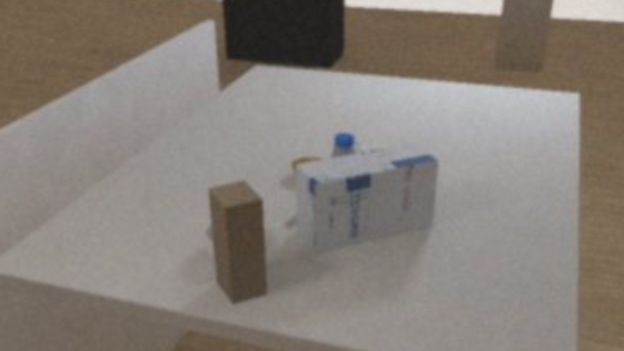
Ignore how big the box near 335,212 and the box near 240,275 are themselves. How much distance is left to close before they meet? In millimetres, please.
104
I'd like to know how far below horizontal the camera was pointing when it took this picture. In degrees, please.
26
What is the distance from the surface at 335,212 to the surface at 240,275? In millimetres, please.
182
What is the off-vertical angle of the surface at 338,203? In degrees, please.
0
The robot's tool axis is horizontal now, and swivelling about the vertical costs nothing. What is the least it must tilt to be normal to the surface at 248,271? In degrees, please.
0
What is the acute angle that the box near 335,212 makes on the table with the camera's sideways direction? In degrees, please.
23
